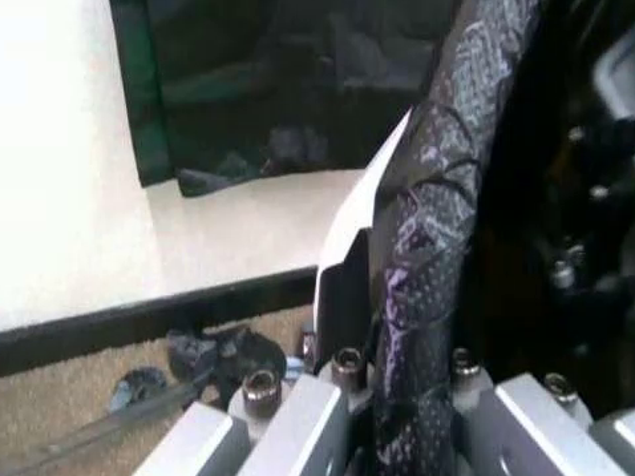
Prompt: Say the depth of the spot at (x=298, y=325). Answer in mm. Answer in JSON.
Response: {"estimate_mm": 591}

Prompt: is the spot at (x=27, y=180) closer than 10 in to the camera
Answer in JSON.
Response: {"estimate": false}

